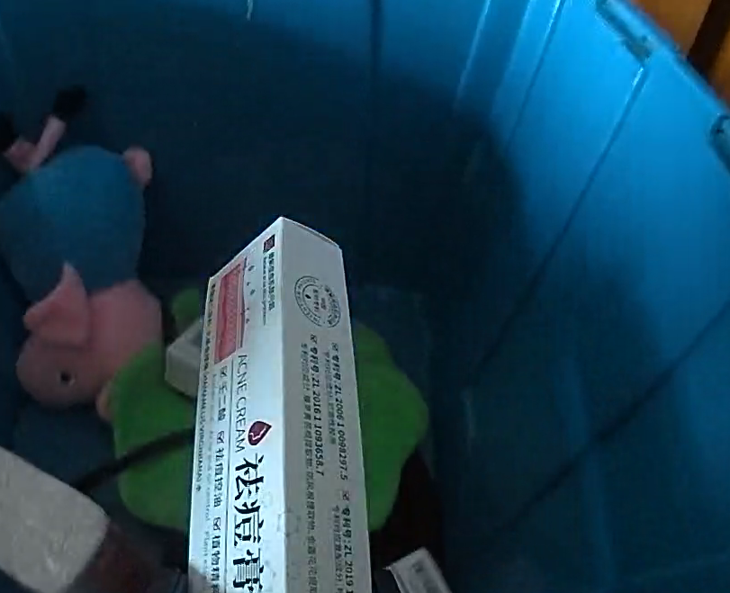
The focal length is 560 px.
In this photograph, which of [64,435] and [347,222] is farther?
[347,222]

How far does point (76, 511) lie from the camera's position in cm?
18.5

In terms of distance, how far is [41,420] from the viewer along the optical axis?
0.289 meters

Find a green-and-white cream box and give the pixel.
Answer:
(275, 490)

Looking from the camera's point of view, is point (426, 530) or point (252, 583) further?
point (426, 530)

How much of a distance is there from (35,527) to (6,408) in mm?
131

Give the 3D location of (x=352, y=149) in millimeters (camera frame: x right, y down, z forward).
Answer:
(-6, -93, 343)

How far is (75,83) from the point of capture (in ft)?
0.941

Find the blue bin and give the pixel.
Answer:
[646, 329]

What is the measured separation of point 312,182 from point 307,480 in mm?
282

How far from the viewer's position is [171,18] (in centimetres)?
27.4

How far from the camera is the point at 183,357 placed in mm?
287

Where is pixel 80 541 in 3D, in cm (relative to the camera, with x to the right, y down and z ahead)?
(-10.9, 9.1, 17.7)

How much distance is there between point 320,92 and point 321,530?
0.275m

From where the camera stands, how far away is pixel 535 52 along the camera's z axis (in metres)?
0.271

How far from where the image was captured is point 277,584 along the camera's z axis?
0.282 feet

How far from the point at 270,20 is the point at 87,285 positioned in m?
0.181

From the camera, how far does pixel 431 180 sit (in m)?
0.356

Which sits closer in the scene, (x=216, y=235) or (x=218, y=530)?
(x=218, y=530)
